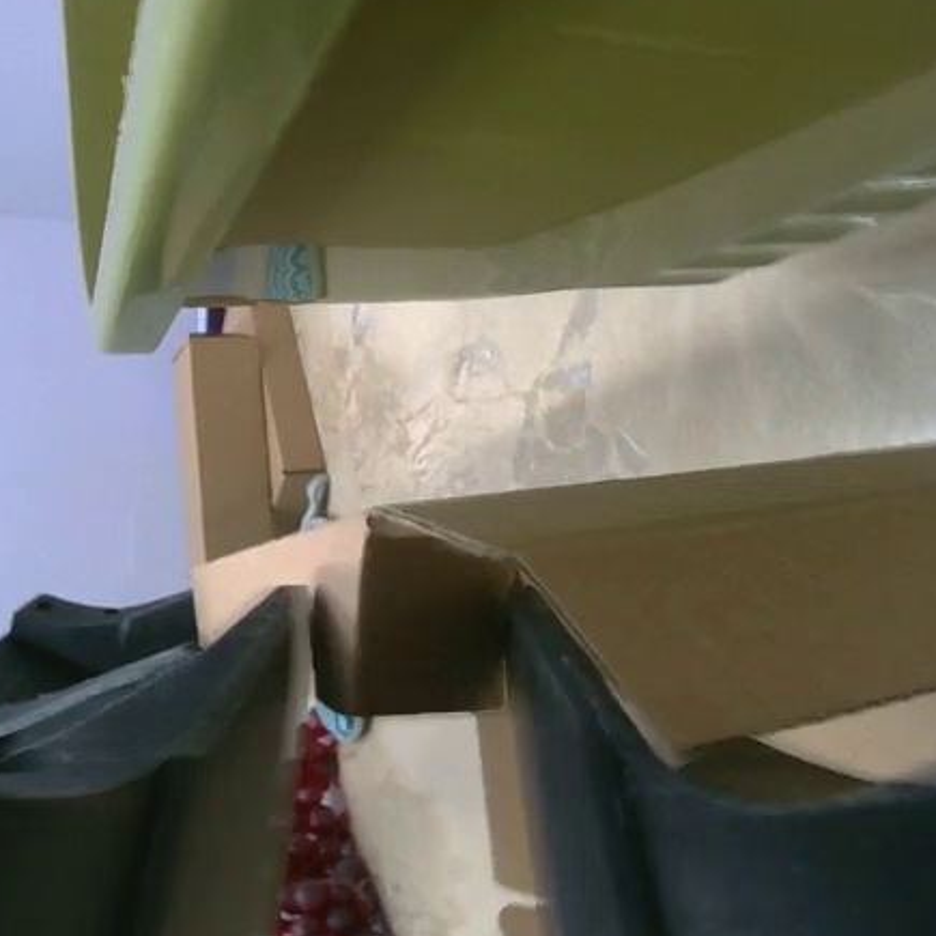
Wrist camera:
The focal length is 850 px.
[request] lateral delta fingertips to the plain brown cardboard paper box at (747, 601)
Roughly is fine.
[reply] right: 2 in
